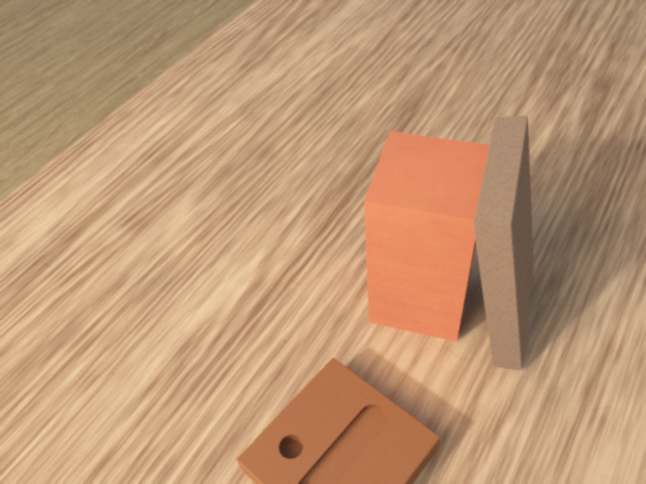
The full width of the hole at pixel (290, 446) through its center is 0.6 in.
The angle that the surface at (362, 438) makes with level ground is 0 deg.
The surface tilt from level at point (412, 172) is 0 deg.
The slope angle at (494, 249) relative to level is 90 deg.
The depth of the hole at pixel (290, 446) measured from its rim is 0.5 in.
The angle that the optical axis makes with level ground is 50 deg.
